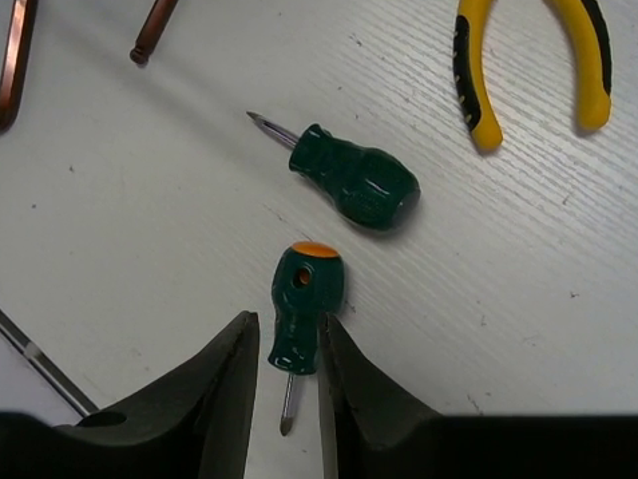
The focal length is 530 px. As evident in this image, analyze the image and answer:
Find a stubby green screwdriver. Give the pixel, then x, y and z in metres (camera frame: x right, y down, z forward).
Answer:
(306, 300), at (-0.005, 0.027, 0.229)

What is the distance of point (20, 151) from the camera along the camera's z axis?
0.315m

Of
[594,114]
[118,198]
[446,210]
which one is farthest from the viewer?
[118,198]

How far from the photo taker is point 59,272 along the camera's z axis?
30.6 centimetres

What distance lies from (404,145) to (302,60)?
0.067m

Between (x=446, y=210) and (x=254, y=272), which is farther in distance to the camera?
(x=254, y=272)

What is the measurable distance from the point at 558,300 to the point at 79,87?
0.914 feet

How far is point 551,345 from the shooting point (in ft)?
0.753

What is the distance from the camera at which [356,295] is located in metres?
0.255

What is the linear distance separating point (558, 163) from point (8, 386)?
1.084ft

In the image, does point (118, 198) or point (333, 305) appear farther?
point (118, 198)

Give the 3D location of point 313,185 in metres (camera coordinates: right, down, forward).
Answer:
(-0.003, -0.027, 0.262)

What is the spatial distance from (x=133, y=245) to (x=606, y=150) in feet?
0.785

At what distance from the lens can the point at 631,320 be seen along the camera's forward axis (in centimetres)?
22.1

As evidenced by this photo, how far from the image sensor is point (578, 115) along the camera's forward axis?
227mm

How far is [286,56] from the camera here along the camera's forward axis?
26.7cm

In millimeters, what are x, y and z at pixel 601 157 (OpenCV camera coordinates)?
(120, -35, 226)

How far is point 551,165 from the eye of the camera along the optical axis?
0.231 meters
